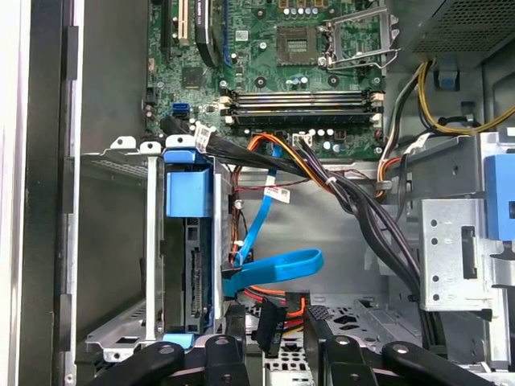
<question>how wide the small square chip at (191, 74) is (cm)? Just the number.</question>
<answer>2.1</answer>
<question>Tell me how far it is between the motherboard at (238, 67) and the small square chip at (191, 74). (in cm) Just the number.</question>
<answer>5.0</answer>
